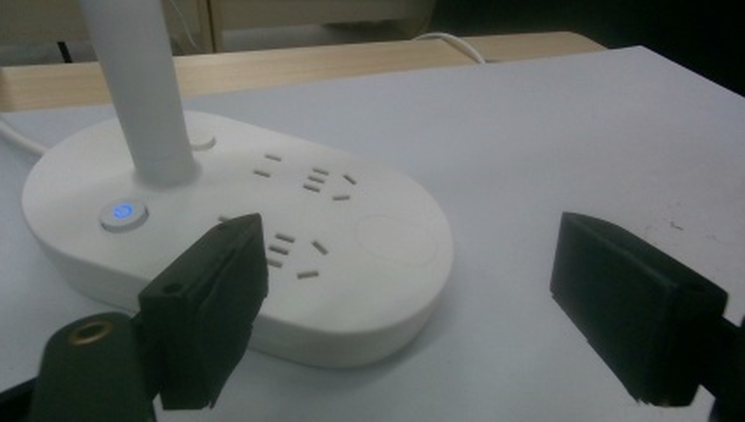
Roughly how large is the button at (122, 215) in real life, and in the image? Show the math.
Physical size ≈ 1.6 cm
Edges: (101, 215), (146, 215)
Size in pixels = 146 - 101 = 45 px
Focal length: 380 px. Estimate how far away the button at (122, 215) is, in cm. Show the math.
Depth = focal length * physical size / size in pixels = 380 * 1.6 / 45 = 13.5 cm
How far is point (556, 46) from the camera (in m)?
0.508
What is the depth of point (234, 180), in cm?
16.9
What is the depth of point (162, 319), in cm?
6.2
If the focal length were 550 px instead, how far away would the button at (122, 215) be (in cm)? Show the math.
Depth = focal length * physical size / size in pixels = 550 * 1.6 / 45 = 19.6 cm
